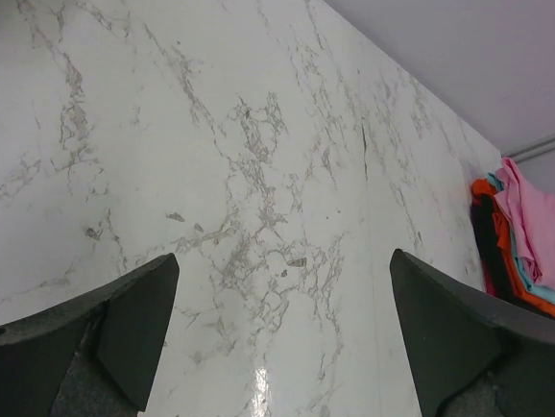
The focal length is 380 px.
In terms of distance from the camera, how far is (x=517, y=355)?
0.220 feet

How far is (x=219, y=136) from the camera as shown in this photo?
1.137 feet

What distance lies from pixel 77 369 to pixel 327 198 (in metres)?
0.354

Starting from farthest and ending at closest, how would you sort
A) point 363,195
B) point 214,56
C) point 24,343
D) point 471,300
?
point 363,195 > point 214,56 > point 471,300 > point 24,343

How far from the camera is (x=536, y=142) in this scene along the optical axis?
849mm

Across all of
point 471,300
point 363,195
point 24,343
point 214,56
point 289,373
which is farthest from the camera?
point 363,195

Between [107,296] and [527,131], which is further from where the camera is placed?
[527,131]

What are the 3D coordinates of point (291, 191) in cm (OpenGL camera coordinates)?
(1.4, 1.7, -38.3)

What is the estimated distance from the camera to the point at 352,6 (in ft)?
1.852

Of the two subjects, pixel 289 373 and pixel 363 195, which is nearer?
pixel 289 373

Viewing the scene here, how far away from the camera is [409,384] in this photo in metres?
0.408

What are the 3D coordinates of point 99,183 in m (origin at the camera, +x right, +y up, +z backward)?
(-0.124, 0.018, -0.265)

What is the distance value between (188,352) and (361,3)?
53.6 centimetres

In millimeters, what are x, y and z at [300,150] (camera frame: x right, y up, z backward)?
(25, 63, -412)

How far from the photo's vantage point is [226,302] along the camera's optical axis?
299 millimetres

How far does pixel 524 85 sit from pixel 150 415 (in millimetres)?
796

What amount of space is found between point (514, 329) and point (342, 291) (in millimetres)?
317

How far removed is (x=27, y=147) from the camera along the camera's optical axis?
24.3 cm

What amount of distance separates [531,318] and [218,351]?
23.8 cm

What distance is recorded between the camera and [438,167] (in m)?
0.625

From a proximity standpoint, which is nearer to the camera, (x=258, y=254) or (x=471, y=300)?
(x=471, y=300)

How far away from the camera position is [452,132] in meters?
0.716

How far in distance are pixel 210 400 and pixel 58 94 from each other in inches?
9.49
